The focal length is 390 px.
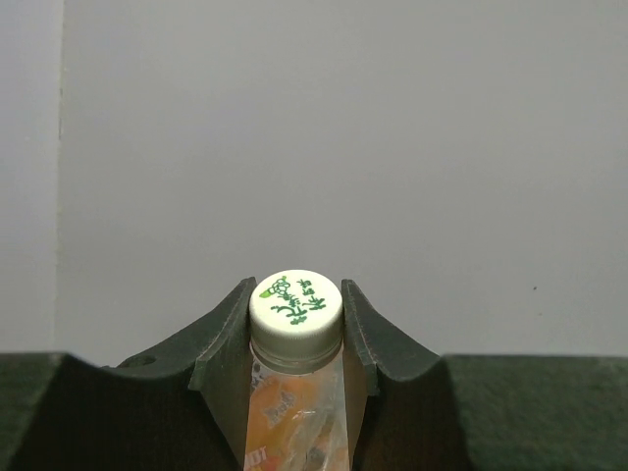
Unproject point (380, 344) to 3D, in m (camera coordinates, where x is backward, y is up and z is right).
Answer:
(-0.084, -0.023, 0.014)

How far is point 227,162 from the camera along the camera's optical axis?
17.11 inches

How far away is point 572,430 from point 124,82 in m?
0.510

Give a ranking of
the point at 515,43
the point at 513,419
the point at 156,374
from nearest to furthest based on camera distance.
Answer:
the point at 513,419 → the point at 156,374 → the point at 515,43

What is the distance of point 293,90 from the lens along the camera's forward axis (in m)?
0.404

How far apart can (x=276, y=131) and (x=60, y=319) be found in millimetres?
395

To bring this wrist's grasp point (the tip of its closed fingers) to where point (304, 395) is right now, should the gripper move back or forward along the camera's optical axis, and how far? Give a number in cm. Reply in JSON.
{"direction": "back", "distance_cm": 2.6}

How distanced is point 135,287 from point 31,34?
0.292m

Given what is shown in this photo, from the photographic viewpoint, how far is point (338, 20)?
379mm

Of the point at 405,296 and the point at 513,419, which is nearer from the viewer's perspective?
the point at 513,419

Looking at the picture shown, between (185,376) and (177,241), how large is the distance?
428mm

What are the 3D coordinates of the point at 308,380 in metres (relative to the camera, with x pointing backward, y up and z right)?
(-0.120, -0.044, -0.003)

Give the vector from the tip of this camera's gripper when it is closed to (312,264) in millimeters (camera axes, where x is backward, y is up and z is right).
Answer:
(-294, -9, 1)

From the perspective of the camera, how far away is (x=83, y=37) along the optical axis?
0.432 metres

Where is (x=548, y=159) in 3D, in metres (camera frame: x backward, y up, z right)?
(-0.367, 0.078, 0.222)

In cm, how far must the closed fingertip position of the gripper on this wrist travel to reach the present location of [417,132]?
29.2

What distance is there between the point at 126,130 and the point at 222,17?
16.9cm

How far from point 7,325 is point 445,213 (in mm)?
520

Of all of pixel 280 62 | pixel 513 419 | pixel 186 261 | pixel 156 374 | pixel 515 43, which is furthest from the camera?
pixel 186 261

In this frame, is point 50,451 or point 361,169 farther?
point 361,169

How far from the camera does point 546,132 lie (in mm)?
362

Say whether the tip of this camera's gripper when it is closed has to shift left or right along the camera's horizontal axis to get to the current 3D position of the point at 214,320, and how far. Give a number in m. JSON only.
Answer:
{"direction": "left", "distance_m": 0.020}

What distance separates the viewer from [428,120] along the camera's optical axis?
0.383 m

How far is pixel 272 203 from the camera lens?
1.431 feet

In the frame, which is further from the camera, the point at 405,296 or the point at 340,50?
the point at 405,296

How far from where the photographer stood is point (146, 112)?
0.439 m

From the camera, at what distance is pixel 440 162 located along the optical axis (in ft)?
1.280
